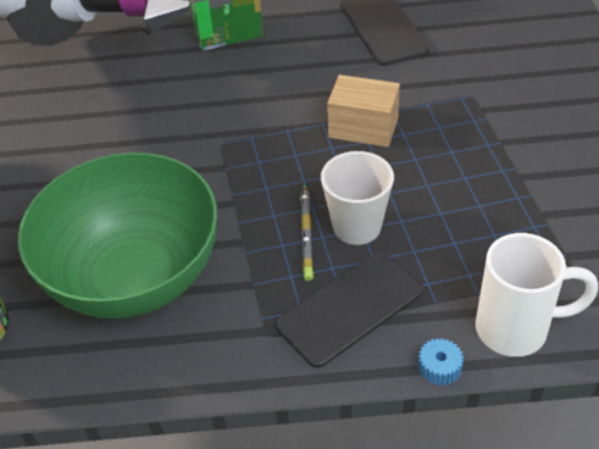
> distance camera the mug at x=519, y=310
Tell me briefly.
From the lens, the mug at x=519, y=310 is about 775 mm away.
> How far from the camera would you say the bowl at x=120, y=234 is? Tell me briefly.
The bowl at x=120, y=234 appears at a camera distance of 942 mm.
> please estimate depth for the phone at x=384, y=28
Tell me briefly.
The depth of the phone at x=384, y=28 is 1169 mm.
